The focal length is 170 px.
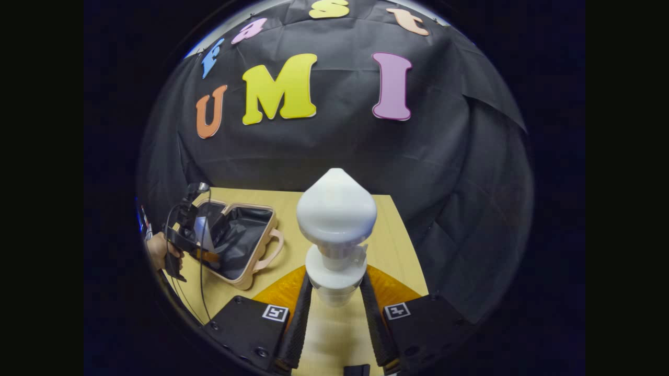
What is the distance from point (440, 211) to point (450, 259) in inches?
14.45

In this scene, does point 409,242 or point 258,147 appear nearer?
point 409,242

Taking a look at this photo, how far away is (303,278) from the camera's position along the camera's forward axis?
111mm

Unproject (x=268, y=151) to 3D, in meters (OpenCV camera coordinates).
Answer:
(-0.307, -0.204, 0.682)

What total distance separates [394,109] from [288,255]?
2.279 feet

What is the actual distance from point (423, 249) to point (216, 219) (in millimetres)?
1295

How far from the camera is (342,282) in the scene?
0.314 ft

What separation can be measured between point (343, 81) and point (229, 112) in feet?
1.834

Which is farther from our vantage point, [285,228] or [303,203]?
[285,228]

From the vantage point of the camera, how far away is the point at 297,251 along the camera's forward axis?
480 millimetres

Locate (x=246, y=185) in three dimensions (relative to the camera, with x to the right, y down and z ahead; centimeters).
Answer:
(-49.7, -3.6, 82.2)

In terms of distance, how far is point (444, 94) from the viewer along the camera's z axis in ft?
1.571

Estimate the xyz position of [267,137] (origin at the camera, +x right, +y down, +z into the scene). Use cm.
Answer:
(-29.9, -26.8, 64.3)

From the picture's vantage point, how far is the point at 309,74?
47.7 centimetres

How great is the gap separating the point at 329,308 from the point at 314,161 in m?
0.613

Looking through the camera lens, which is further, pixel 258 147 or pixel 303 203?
pixel 258 147

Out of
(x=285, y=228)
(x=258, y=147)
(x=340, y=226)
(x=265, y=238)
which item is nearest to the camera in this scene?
(x=340, y=226)

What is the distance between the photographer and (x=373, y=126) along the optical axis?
583 mm

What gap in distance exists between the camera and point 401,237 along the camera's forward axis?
0.533 meters

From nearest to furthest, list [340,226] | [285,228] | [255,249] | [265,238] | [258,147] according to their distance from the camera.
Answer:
[340,226] < [255,249] < [265,238] < [285,228] < [258,147]

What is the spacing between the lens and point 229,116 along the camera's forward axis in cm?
60.2

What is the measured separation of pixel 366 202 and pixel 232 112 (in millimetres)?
852

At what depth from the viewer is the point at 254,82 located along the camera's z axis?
495 mm
